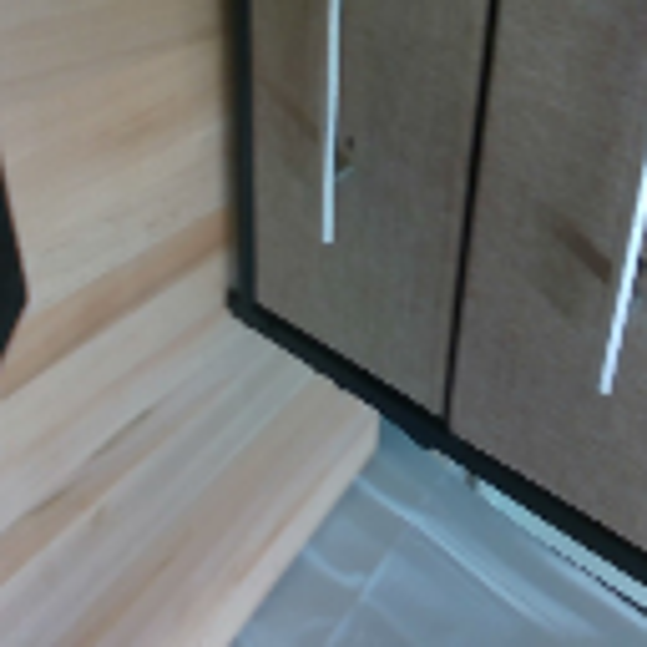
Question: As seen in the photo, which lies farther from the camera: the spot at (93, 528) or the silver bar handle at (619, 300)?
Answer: Farther: the spot at (93, 528)

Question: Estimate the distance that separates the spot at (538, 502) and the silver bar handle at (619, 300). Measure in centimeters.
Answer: The distance is about 14.0 centimeters.

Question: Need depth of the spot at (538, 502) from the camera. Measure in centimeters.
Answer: The camera is 45.2 centimeters from the spot at (538, 502).

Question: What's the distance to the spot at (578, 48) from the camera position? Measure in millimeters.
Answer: About 355 millimeters from the camera.

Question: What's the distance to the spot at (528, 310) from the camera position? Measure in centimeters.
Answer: It's 41.6 centimeters away.

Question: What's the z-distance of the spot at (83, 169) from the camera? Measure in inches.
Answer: That's 17.8 inches.

